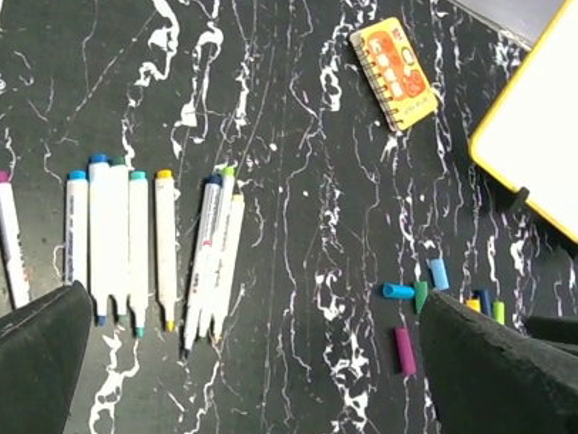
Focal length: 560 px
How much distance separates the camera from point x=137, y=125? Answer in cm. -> 39.4 cm
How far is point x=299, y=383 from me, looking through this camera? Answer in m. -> 0.443 m
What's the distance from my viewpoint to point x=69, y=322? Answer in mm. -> 131 mm
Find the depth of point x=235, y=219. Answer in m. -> 0.420 m
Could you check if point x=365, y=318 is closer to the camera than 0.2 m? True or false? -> false
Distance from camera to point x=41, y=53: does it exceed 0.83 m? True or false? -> false
